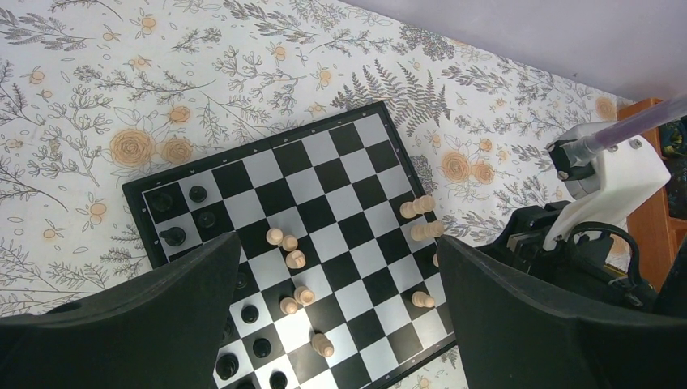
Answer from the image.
1. Depth reading at pixel (364, 361)?
roughly 343 millimeters
2. I'd like the distance from the camera to pixel (394, 40).
roughly 445 millimeters
3. Which is more close to camera, pixel (556, 110) or pixel (58, 43)?
pixel (58, 43)
4. I'd like the distance from the camera to pixel (0, 247).
roughly 295 millimeters
5. What is the Euclidean distance between pixel (522, 253) and pixel (313, 278)?
roughly 197 millimeters
6. Check whether the distance from the camera to pixel (522, 253) exceeds 100 millimeters. Yes or no?
yes
7. Find the real distance, not the image one, between pixel (556, 110) and pixel (394, 40).
roughly 258 millimeters
8. Give the 3D distance separating pixel (364, 361) and pixel (58, 43).
roughly 433 millimeters
